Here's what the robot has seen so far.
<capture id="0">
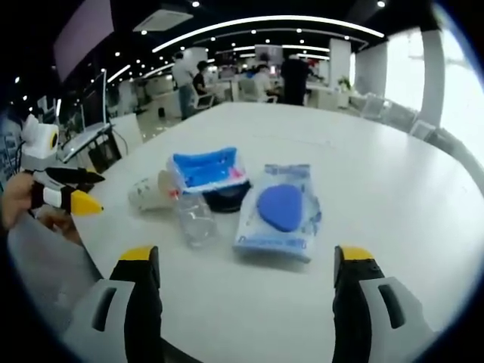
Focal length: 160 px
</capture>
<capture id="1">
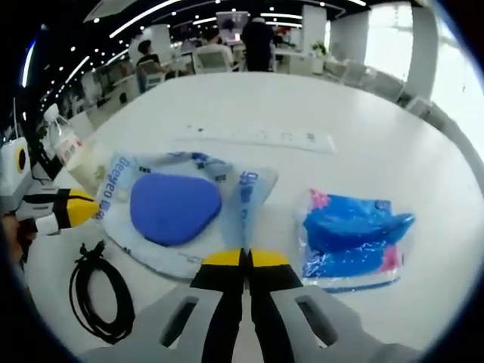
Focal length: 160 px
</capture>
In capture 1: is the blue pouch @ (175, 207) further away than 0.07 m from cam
Yes
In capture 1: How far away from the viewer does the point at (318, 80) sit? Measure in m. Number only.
0.580
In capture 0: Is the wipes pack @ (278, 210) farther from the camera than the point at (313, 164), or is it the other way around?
point at (313, 164)
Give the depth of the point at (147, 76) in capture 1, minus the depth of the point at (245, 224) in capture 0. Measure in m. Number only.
1.632
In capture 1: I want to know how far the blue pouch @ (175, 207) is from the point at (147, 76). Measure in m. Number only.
2.836
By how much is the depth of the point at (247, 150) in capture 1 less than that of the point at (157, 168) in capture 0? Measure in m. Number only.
0.176
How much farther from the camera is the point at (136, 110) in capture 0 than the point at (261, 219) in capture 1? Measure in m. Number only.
3.881
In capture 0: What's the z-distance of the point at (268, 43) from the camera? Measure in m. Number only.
4.054
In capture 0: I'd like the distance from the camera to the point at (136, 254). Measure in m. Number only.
0.081
